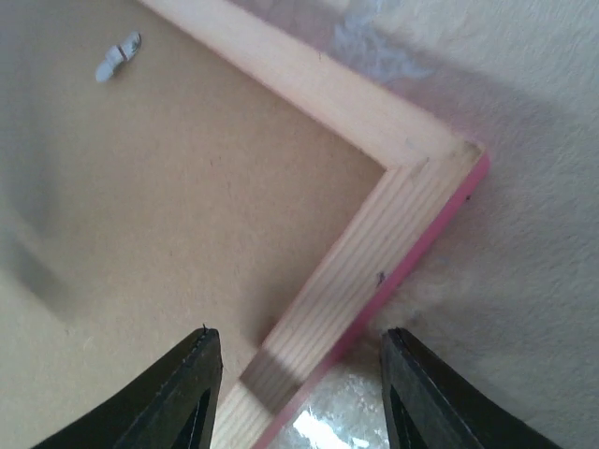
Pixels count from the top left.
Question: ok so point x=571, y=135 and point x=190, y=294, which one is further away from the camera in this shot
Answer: point x=190, y=294

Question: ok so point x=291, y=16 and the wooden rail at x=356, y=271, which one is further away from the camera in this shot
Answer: point x=291, y=16

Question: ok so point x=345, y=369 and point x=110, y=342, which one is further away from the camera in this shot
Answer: point x=110, y=342

